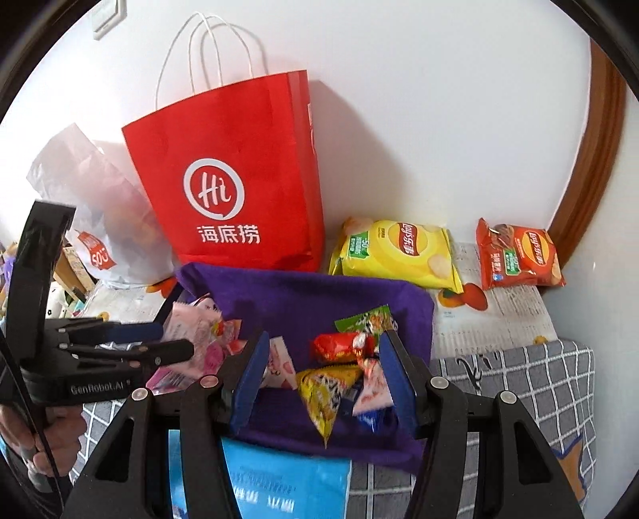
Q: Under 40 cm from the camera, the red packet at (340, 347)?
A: Yes
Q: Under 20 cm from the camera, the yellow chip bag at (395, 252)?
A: No
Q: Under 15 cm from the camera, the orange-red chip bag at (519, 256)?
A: No
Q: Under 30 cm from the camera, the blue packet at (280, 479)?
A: Yes
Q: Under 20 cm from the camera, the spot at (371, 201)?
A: No
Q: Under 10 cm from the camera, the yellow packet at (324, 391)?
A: No
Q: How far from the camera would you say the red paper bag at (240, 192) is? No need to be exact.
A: 25 cm
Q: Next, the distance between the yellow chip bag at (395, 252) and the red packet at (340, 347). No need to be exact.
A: 16 cm
